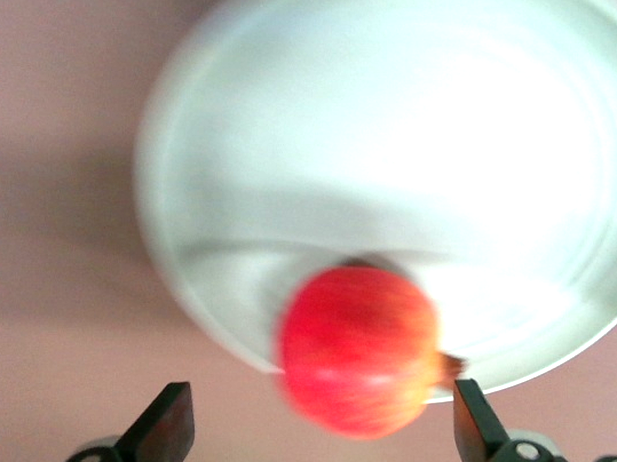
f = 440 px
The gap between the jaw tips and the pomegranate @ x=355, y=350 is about 0.02 metres.
